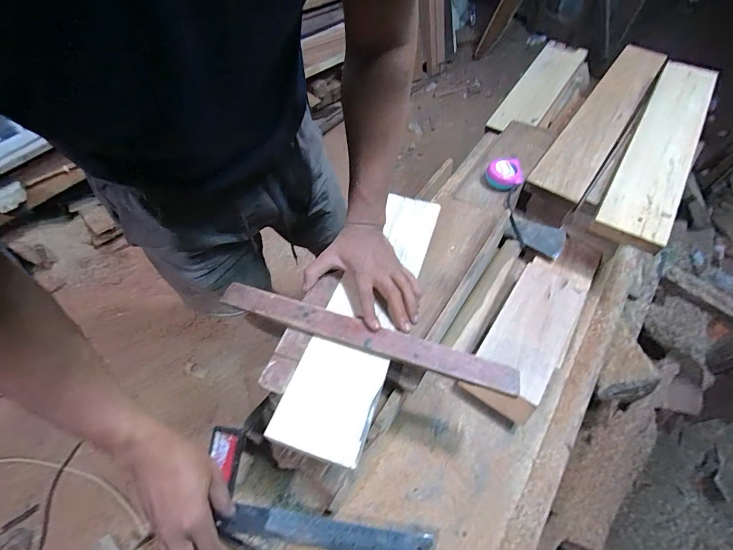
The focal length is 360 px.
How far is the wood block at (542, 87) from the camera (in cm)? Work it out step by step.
Opposite edges: (564, 45), (498, 132)
Actual span ≈ 28.2 cm
Span in pixels = √((564 − 498)² + (132 − 45)²) = 109 px
Depth = focal length × actual span ÷ span in pixels = 360 × 28.2 ÷ 109 = 93.1 cm
